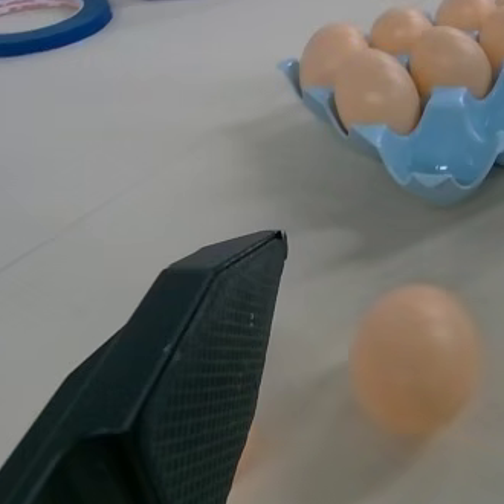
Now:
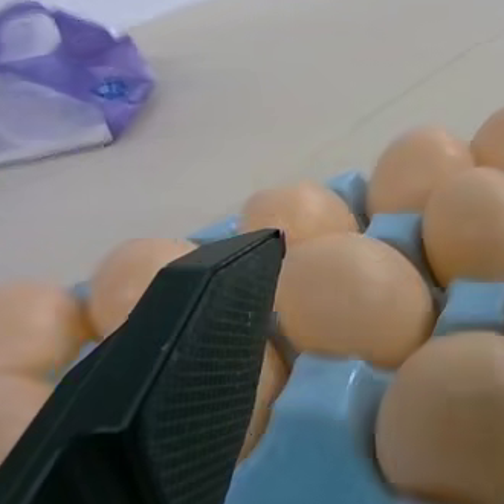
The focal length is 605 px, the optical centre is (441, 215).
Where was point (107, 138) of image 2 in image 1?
out of view
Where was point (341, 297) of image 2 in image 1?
out of view
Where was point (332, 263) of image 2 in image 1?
out of view
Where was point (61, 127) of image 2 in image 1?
out of view
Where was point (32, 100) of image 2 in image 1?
out of view
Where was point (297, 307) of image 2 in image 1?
out of view
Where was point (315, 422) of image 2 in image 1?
out of view
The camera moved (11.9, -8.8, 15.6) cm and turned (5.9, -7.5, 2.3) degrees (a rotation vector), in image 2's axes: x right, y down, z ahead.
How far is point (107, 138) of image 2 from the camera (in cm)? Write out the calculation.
Same point in image 1: out of view, so can't triangulate
Depth ≈ 39.2 cm
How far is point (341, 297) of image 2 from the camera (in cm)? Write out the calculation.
Same point in image 1: out of view, so can't triangulate
Depth ≈ 15.9 cm
